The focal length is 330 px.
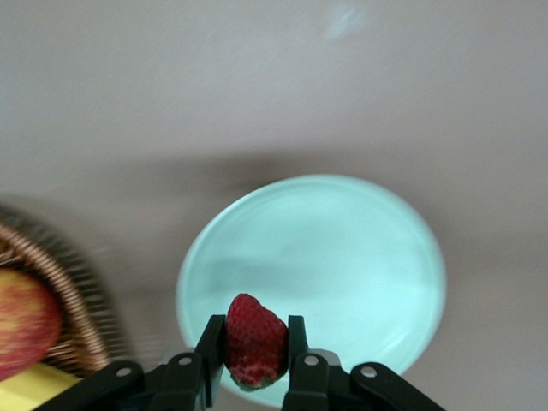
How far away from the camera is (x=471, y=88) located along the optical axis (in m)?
0.235

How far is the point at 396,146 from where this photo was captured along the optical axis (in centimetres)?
24.5

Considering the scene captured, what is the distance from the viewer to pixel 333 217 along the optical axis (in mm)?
253

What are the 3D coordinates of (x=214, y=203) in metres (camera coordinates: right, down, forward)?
(-0.047, -0.004, 0.252)

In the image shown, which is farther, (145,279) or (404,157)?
(145,279)

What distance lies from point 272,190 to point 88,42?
15.9cm

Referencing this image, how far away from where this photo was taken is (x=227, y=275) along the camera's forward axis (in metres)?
0.262

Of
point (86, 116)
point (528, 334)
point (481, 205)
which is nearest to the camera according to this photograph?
point (86, 116)

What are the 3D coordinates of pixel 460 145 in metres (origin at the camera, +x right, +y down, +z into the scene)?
(0.137, -0.048, 0.245)

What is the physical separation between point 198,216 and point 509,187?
0.241 m

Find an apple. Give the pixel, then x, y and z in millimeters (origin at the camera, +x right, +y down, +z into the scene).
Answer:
[25, 321], at (-165, 74, 216)

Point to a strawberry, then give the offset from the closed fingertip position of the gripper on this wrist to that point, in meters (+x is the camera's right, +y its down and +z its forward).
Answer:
(254, 340), offset (0.001, -0.008, -0.027)

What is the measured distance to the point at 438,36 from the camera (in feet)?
0.738

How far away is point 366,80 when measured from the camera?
0.232 m

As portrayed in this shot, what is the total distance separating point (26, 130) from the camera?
0.769ft

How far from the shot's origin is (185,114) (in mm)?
235

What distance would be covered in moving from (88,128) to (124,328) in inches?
6.50

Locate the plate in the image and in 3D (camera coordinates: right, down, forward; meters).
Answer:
[342, 258], at (0.052, 0.039, 0.263)

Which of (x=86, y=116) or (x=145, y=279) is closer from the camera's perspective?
(x=86, y=116)

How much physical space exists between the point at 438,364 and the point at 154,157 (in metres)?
0.301
